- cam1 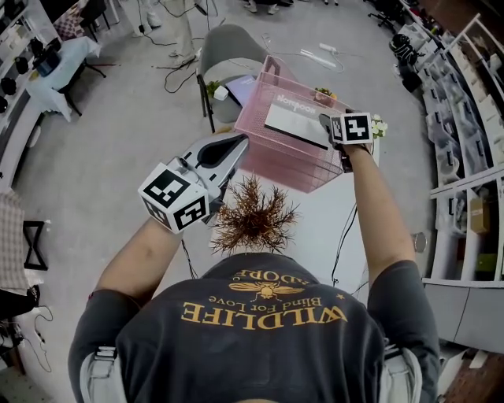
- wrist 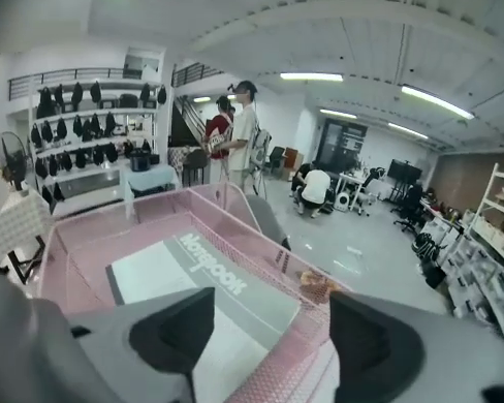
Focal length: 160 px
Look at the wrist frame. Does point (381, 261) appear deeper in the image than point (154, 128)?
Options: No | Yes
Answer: No
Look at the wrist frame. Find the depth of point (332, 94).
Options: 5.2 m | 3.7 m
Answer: 3.7 m
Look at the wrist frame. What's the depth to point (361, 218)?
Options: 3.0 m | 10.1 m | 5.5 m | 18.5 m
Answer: 3.0 m
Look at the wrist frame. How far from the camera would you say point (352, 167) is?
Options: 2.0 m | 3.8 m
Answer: 3.8 m
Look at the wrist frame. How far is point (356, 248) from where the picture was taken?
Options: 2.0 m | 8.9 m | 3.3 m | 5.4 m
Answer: 2.0 m
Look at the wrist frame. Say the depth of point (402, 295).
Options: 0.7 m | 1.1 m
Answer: 1.1 m
